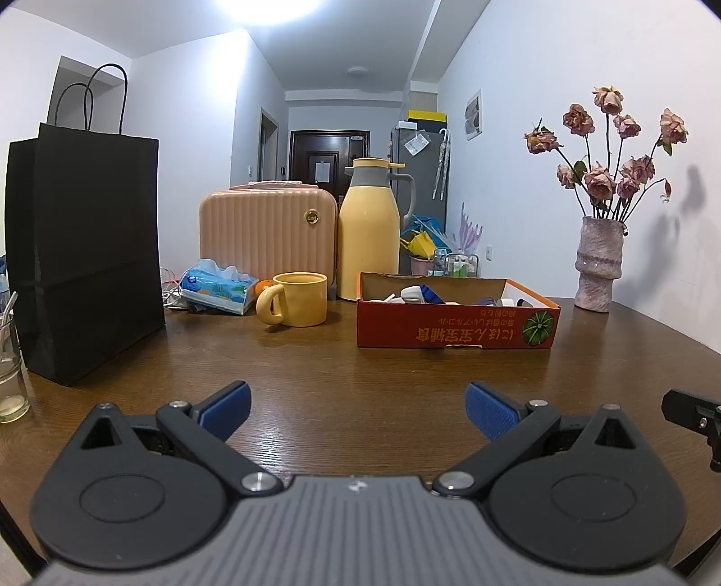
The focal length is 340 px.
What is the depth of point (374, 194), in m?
0.691
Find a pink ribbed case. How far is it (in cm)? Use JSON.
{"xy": [268, 232], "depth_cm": 68.4}
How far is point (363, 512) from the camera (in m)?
0.050
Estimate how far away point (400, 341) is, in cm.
48.7
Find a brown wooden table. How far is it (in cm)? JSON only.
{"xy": [338, 383], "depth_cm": 38.7}
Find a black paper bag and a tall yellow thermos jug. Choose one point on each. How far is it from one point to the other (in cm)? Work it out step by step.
Black paper bag: pixel (86, 253), depth: about 32.9 cm
Tall yellow thermos jug: pixel (370, 230), depth: about 69.6 cm
Gap in the image plane: about 38.8 cm
Depth gap = 69.6 - 32.9 = 36.7 cm
Straight-line distance = sqrt(gap in the image plane^2 + depth gap^2) = sqrt(38.8^2 + 36.7^2) = 53.4 cm
